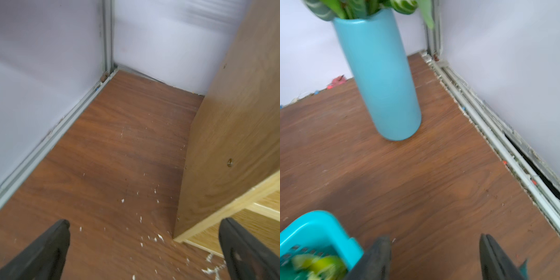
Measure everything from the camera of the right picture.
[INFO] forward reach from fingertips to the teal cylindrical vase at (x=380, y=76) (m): 0.206
